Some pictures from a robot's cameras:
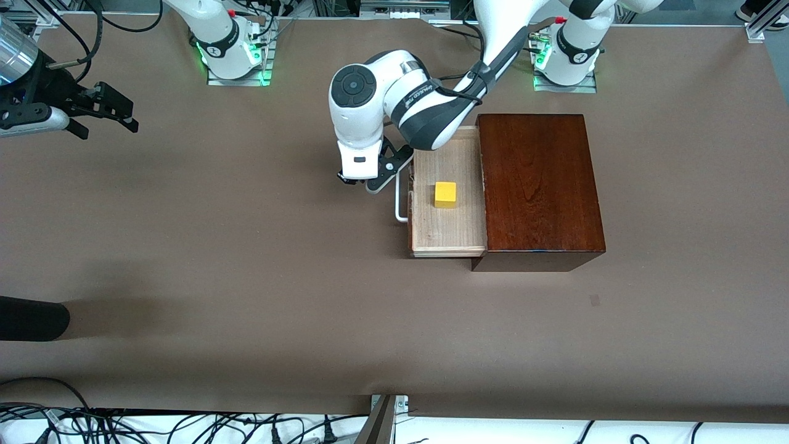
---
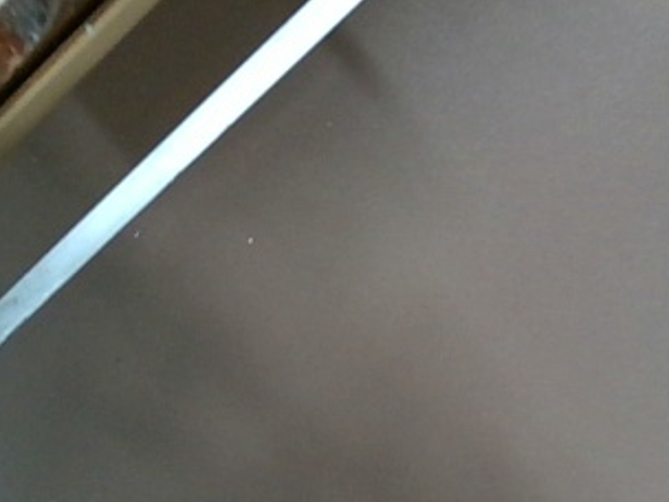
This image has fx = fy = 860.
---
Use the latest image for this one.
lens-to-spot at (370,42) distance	0.313 m.
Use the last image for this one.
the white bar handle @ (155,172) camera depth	0.187 m.
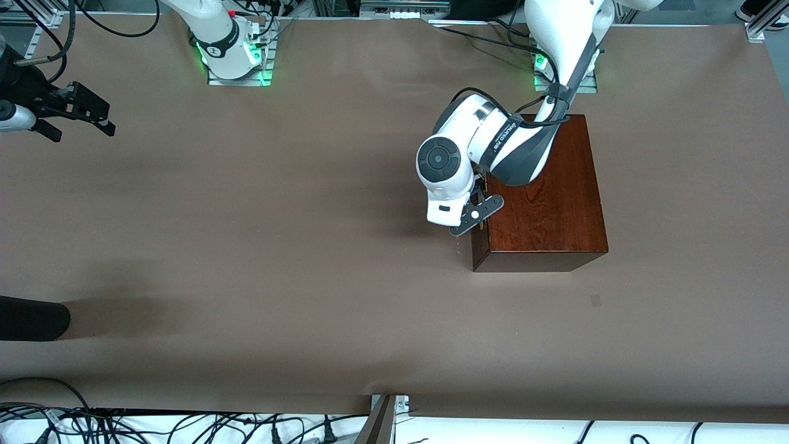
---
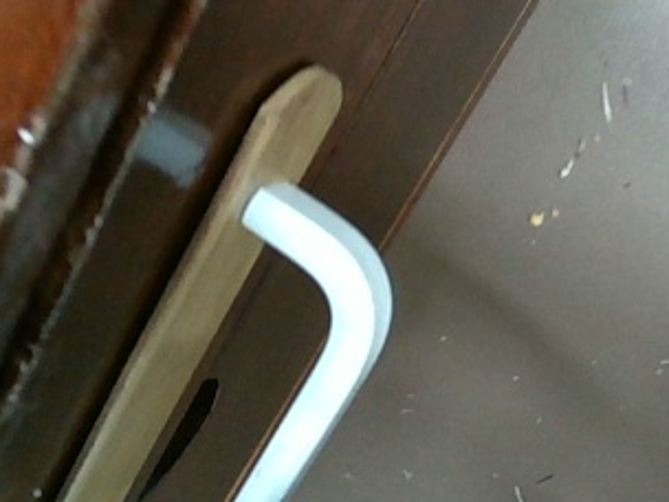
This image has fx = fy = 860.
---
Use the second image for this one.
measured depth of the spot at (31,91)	0.164 m.
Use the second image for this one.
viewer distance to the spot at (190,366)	0.342 m.
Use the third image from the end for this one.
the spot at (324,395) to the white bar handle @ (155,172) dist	0.175 m.
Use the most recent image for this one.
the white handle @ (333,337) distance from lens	0.140 m.
